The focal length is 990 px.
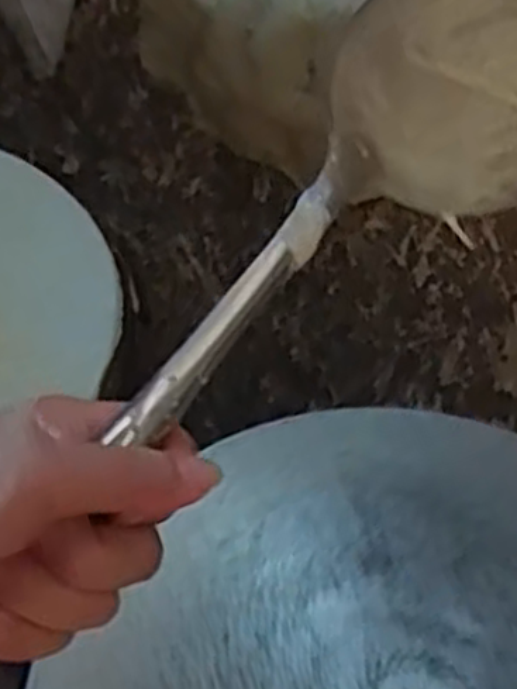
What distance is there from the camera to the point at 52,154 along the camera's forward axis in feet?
3.237

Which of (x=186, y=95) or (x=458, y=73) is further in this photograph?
(x=186, y=95)

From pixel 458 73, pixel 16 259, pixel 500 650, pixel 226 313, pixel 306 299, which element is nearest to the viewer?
pixel 226 313

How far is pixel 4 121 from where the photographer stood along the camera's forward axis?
0.998m

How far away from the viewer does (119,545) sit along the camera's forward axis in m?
0.306

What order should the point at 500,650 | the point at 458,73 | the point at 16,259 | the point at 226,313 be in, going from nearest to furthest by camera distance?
the point at 226,313, the point at 458,73, the point at 500,650, the point at 16,259

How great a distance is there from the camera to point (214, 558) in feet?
1.785

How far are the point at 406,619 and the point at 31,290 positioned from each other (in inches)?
13.88

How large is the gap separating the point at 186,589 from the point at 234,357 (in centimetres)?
50.2

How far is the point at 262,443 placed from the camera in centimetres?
60.3

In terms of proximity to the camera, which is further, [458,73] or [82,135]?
[82,135]

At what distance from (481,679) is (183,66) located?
1.688 feet

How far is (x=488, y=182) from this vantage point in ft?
1.201

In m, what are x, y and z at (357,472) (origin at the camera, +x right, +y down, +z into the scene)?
(0.058, 0.076, 0.590)

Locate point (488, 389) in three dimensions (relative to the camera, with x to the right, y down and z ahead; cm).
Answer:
(20.0, 3.9, 86.5)

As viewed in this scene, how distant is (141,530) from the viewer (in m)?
0.313

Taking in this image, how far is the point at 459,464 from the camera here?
1.949ft

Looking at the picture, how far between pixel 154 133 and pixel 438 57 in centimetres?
56.4

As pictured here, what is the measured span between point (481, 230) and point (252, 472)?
292mm

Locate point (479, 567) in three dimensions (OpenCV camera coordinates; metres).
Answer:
(0.122, 0.122, 0.550)

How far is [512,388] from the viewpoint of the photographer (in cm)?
84.9

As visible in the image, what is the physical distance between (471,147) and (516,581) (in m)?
0.278

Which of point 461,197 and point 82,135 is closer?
point 461,197
